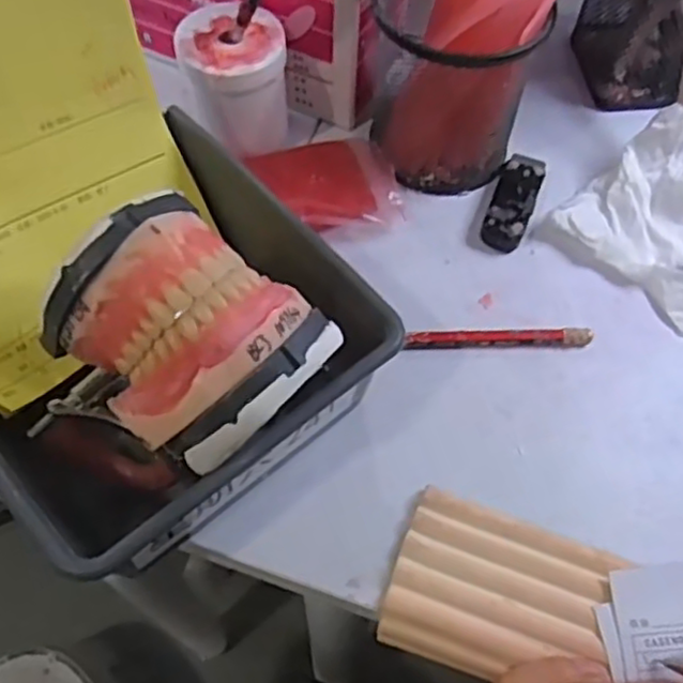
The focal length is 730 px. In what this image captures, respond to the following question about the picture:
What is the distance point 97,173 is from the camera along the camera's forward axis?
337 mm

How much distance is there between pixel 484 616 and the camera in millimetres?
298

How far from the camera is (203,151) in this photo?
349 millimetres

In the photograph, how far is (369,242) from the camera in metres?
0.399

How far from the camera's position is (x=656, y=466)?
33.8 cm

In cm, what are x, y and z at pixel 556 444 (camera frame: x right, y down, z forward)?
(10.3, 4.9, 34.1)

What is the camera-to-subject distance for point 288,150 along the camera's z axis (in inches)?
16.52

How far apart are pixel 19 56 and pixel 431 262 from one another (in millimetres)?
214

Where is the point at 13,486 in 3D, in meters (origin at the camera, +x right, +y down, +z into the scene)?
(-0.115, 0.051, 0.261)

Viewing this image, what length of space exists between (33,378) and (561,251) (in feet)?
0.892

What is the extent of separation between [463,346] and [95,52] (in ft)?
0.702

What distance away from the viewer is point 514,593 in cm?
30.3

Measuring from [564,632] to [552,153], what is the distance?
273 millimetres

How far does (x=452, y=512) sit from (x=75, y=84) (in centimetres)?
24.7

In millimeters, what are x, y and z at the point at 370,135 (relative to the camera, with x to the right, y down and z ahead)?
(19, -122, 434)

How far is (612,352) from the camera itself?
36.5 centimetres

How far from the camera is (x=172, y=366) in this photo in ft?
0.798
